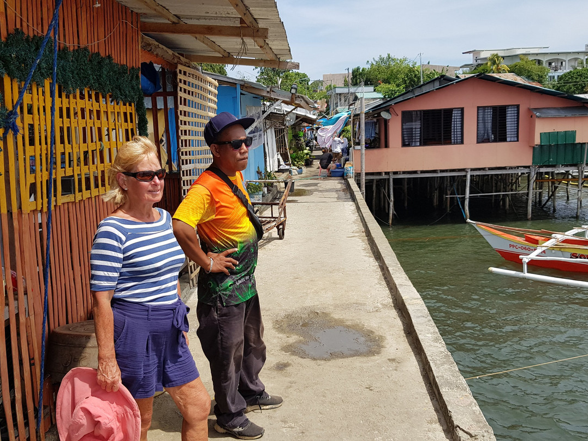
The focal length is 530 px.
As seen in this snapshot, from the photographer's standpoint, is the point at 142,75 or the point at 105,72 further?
the point at 142,75

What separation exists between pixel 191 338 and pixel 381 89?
55450mm

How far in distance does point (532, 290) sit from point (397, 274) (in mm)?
7274

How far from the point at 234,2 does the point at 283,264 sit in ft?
15.0

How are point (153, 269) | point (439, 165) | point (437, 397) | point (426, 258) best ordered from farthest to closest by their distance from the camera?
point (439, 165) → point (426, 258) → point (437, 397) → point (153, 269)

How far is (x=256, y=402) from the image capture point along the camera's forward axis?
3.69 meters

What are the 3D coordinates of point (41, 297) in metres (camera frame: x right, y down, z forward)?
(-1.55, 0.47, 3.28)

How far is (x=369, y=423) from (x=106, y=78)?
336cm

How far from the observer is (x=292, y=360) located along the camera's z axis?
4629 millimetres

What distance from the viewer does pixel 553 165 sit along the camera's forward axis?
19989 millimetres

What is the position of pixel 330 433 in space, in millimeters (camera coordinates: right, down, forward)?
(232, 1352, 3393)

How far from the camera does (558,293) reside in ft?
40.4

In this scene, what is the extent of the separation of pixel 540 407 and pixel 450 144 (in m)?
13.4

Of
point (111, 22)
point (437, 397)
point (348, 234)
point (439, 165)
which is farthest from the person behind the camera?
point (439, 165)

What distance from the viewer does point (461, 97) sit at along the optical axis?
62.8ft

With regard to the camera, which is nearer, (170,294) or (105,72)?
(170,294)

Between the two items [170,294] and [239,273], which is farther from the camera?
[239,273]

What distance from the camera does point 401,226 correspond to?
21.0m

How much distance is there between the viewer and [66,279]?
364 centimetres

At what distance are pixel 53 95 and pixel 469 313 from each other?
32.7 feet

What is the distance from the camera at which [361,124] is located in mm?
17548

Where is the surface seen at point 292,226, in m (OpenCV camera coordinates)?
(-0.02, 0.14, 11.93)

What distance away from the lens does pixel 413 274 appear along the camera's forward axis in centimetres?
1435
